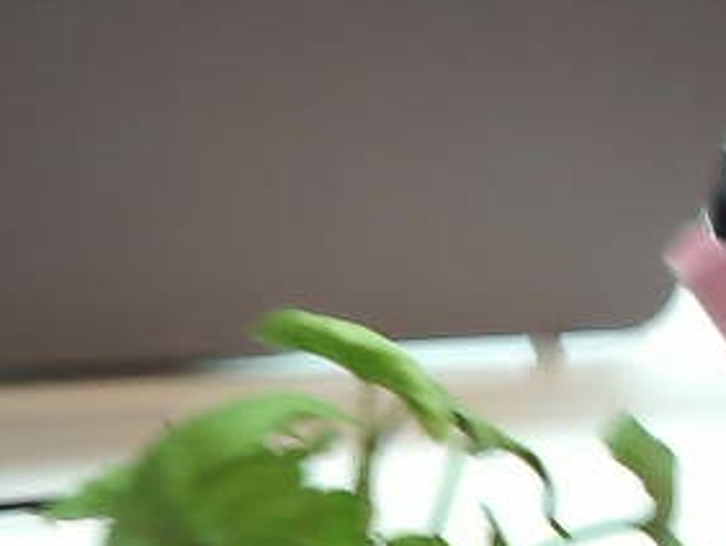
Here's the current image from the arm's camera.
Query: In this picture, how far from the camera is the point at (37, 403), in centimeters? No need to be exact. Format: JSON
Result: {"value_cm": 75}
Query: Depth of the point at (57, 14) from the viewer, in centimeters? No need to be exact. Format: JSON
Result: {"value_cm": 65}
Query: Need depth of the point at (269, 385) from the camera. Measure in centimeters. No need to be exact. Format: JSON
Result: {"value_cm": 82}
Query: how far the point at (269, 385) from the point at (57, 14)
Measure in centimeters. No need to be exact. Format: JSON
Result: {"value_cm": 29}
